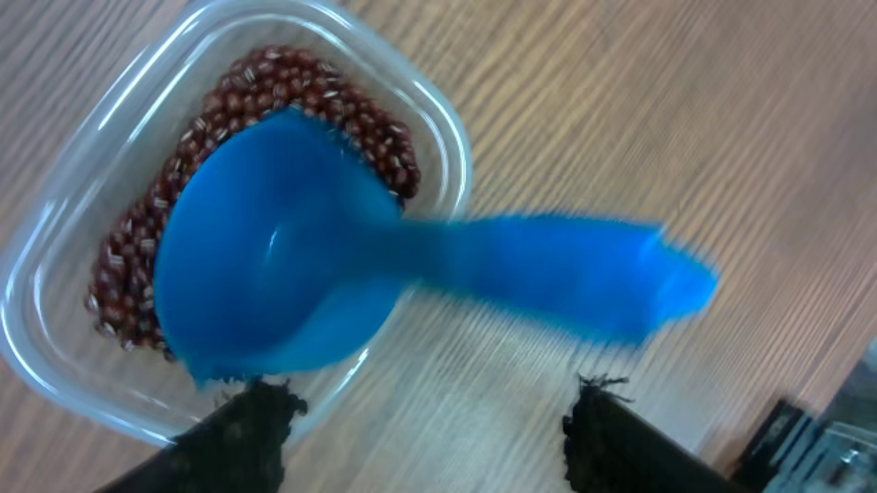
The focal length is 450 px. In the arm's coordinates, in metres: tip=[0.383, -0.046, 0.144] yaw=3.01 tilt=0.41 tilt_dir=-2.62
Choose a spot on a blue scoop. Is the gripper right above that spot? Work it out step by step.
Blue scoop: at (293, 254)
Spot straight below the gripper: (367, 298)
Gap right in the picture ≈ -0.026 m
Gap up in the picture ≈ 0.016 m
Picture right, in the arm's axes = (cos(yaw), sin(yaw)) = (cos(3.01), sin(3.01)) = (-0.991, 0.131)
Picture up, in the arm's axes = (-sin(yaw), cos(yaw)) = (-0.131, -0.991)
Move = gap right * picture right + gap up * picture up = -0.026 * (-0.991, 0.131) + 0.016 * (-0.131, -0.991) = (0.024, -0.019) m
Target = tip + move = (0.383, -0.046) + (0.024, -0.019) = (0.407, -0.065) m
Distance to move = sqrt(0.024^2 + (-0.019)^2) = 0.031 m
Lined up (within 0.02 m)? 0.031 >= 0.02, so no
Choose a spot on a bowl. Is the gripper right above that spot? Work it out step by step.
Bowl: at (119, 388)
Spot straight below the gripper: (367, 298)
Gap right in the picture ≈ -0.108 m
Gap up in the picture ≈ -0.057 m
Picture right, in the arm's axes = (cos(yaw), sin(yaw)) = (cos(3.01), sin(3.01)) = (-0.991, 0.131)
Picture up, in the arm's axes = (-sin(yaw), cos(yaw)) = (-0.131, -0.991)
Move = gap right * picture right + gap up * picture up = -0.108 * (-0.991, 0.131) + (-0.057) * (-0.131, -0.991) = (0.114, 0.042) m
Target = tip + move = (0.383, -0.046) + (0.114, 0.042) = (0.497, -0.004) m
Distance to move = sqrt(0.114^2 + 0.042^2) = 0.121 m
Lined up (within 0.02 m)? 0.121 >= 0.02, so no
